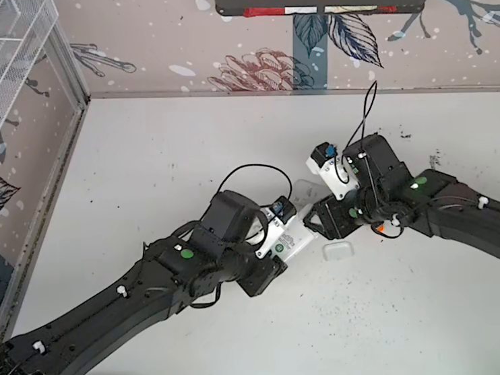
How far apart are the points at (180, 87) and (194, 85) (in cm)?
3.7
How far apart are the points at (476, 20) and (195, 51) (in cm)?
66.5
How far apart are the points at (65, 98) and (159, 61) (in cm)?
26.3
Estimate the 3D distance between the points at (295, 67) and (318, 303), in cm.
58.8
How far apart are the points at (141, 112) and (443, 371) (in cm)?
87.7
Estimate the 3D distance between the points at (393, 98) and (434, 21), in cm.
22.1
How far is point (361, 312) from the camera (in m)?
0.880
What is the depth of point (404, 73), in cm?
123.2
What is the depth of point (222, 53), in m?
1.187
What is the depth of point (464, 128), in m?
1.184
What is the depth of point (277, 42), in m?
1.178
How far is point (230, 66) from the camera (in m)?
1.231
